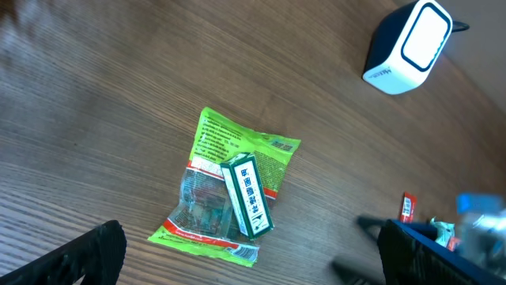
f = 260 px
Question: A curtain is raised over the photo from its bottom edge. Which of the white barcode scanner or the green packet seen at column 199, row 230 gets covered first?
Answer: the green packet

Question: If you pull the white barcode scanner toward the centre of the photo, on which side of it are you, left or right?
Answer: left

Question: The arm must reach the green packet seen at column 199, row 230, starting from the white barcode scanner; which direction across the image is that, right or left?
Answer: left

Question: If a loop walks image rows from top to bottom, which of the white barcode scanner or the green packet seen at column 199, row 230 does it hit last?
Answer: the green packet

